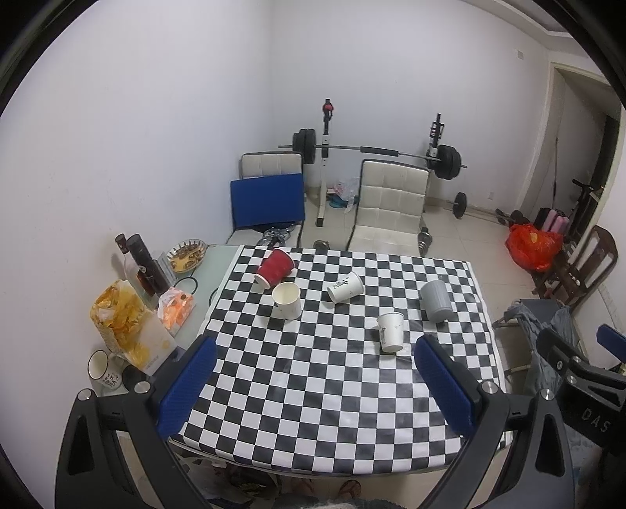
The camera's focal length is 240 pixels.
Pixel [421, 152] appears at a camera distance of 2.077 m.
Pixel [393, 408] appears at a camera distance of 0.467 m.
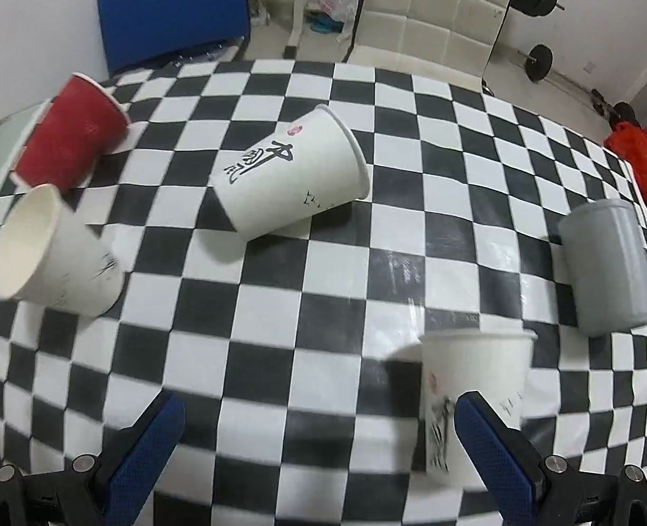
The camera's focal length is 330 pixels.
Pixel [316, 491] appears at a camera distance of 0.169 m.
Pixel [287, 27] appears at a camera distance of 1.522 m.
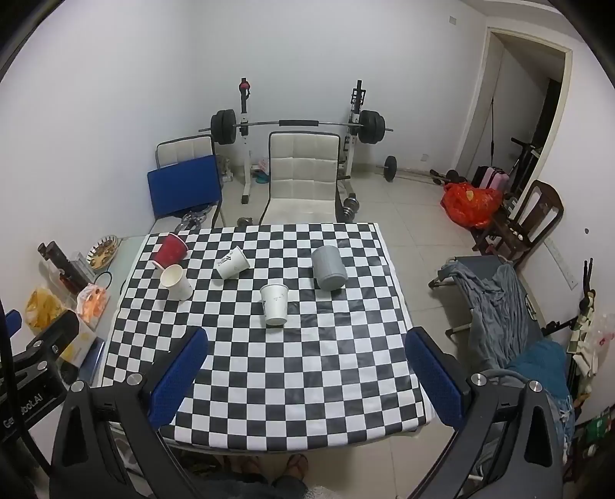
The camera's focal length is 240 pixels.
Pixel [319, 184] appears at a camera distance of 1.348 m.
Pixel [260, 198] appears at a camera distance of 2.116 m.
